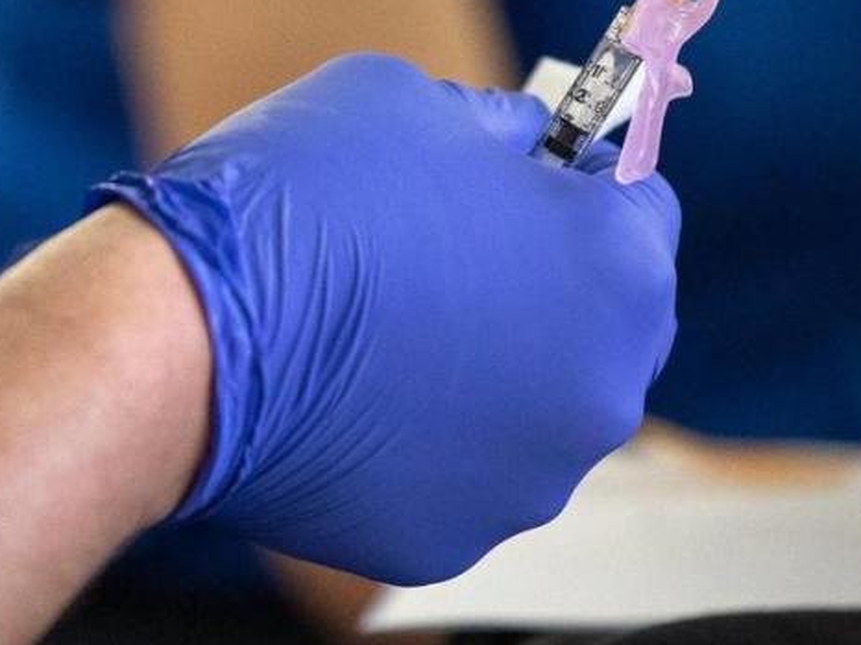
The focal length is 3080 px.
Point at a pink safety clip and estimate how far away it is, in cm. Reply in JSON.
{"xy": [660, 52], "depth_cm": 60.7}
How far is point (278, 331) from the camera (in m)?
0.573
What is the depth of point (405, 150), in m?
0.597
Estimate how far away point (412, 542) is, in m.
0.608
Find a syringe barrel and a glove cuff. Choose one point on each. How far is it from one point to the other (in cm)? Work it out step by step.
Syringe barrel: pixel (590, 97), depth ≈ 61.7 cm
Glove cuff: pixel (218, 305), depth ≈ 56.2 cm
Gap across the image ≈ 8.4 cm
Depth gap = 61.7 − 56.2 = 5.5 cm
Total distance = √(gap across the image² + depth gap²) = √(8.4² + 5.5²) = 10.0 cm
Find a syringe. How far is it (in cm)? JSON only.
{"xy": [634, 48], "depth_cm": 60.6}
